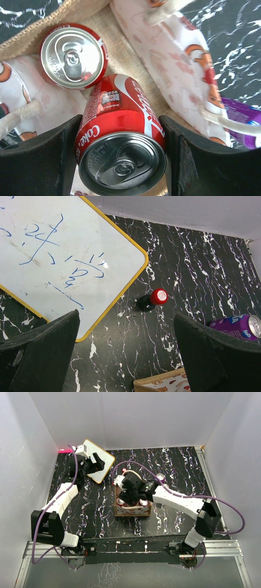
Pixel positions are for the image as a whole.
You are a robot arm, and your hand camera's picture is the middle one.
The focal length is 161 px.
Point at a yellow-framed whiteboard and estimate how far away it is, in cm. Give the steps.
Position in the image: (61, 257)
Edges: (15, 299), (94, 206)
Span in the image = sqrt((94 - 15)^2 + (299 - 206)^2) = 122 px
Actual span: about 21.1 cm
Distance = focal length * actual span / span in the image = 161 * 21.1 / 122 = 27.8 cm
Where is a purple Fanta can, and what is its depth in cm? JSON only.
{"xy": [236, 326], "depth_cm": 38.6}
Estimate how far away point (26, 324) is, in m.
0.292
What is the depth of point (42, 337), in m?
0.088
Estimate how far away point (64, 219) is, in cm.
26.4
